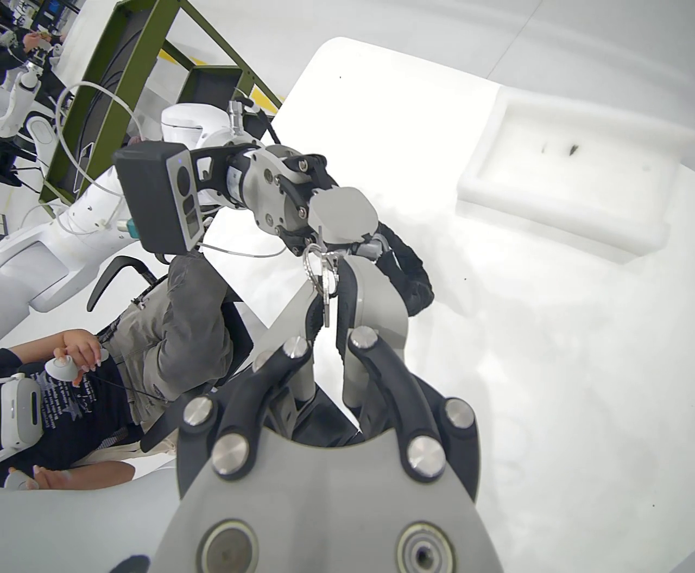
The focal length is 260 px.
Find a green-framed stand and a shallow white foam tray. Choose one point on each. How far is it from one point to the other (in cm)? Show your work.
Green-framed stand: pixel (143, 40), depth ≈ 61.5 cm
Shallow white foam tray: pixel (580, 167), depth ≈ 33.4 cm
Gap across the image ≈ 95.4 cm
Depth gap = 61.5 − 33.4 = 28.1 cm
Distance = √(gap across the image² + depth gap²) = √(95.4² + 28.1²) = 99.5 cm
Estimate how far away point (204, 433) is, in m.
0.063
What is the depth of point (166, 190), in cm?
15.6
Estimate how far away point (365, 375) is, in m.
0.084
